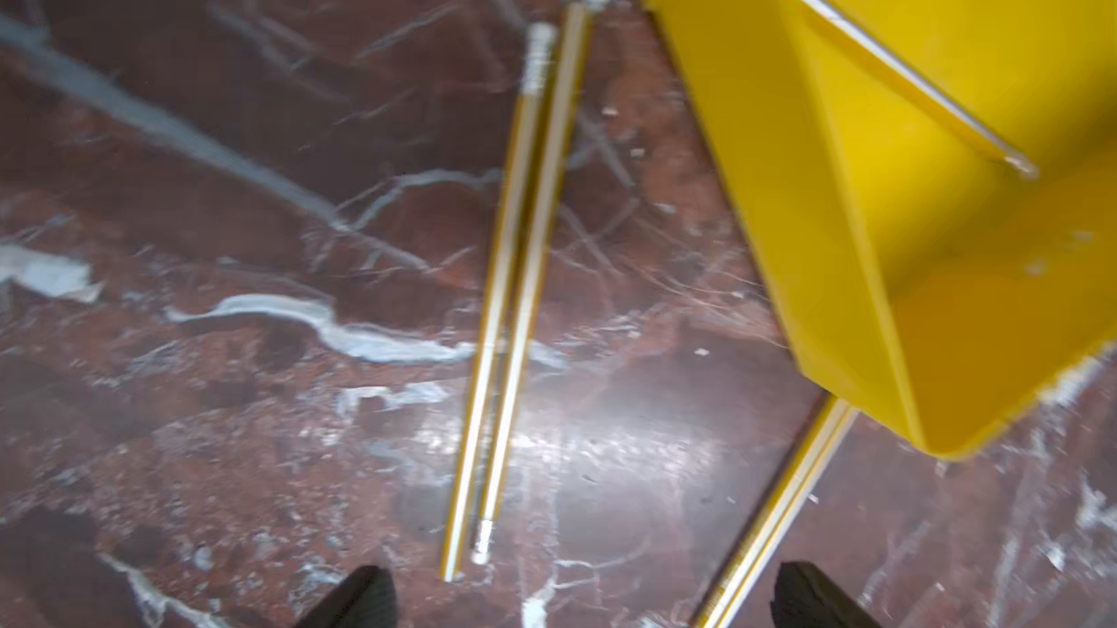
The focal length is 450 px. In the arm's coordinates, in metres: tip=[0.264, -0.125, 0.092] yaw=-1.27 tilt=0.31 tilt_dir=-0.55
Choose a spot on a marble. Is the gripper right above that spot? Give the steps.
Marble: pixel (224, 107)
Going straight down, the gripper lands at: (531, 412)
Offset right in the picture ≈ -0.085 m
Offset up in the picture ≈ 0.098 m
Picture right, in the arm's axes = (cos(yaw), sin(yaw)) = (cos(-1.27), sin(-1.27)) = (0.296, -0.955)
Picture up, in the arm's axes = (-sin(yaw), cos(yaw)) = (0.955, 0.296)
Move = offset right · picture right + offset up · picture up = -0.085 · (0.296, -0.955) + 0.098 · (0.955, 0.296) = (0.068, 0.110) m
Goal = tip + move = (0.264, -0.125) + (0.068, 0.110) = (0.332, -0.015) m
Distance to move = √(0.068² + 0.110²) = 0.129 m
Lined up (within 0.02 m)? 0.129 ≥ 0.02, so no
